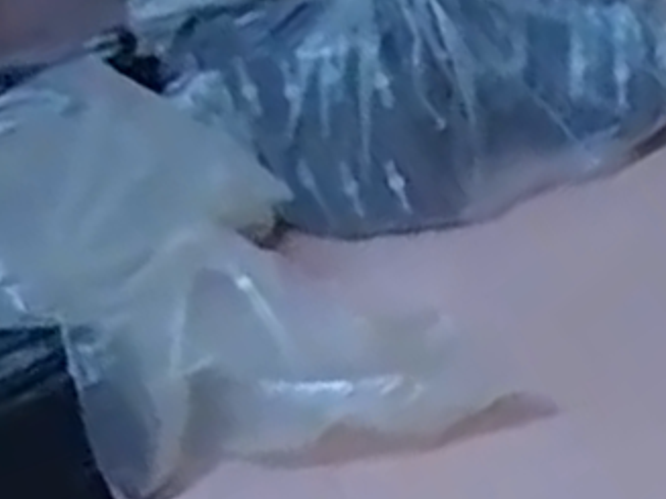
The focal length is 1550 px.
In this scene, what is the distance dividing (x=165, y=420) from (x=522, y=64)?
48.6 cm

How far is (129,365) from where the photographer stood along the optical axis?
1.238 meters

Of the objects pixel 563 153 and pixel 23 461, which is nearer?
pixel 23 461

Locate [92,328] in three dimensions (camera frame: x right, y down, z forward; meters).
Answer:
(-0.185, 0.062, 1.240)

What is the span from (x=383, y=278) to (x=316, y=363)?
18.8 cm

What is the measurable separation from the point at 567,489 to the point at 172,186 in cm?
39.8

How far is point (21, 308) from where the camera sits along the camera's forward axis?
1257 mm

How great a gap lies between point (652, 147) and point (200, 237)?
1.709 ft

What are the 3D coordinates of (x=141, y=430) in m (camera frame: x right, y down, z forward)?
(-0.153, 0.147, 1.287)

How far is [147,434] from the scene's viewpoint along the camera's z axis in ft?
4.225

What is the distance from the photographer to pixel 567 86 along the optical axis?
58.75 inches

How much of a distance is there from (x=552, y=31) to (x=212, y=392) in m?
0.506

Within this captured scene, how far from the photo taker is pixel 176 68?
157.0 centimetres

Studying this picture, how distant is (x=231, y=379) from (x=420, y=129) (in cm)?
32.5

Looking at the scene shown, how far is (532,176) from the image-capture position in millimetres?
1489

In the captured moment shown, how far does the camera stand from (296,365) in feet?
4.113

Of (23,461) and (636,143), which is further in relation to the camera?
(636,143)

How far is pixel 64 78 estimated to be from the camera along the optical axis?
1.294 metres

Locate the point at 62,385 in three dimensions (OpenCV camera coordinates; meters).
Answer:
(-0.210, 0.107, 1.250)

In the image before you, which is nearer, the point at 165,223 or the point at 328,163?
the point at 165,223

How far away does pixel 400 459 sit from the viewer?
1.290 m
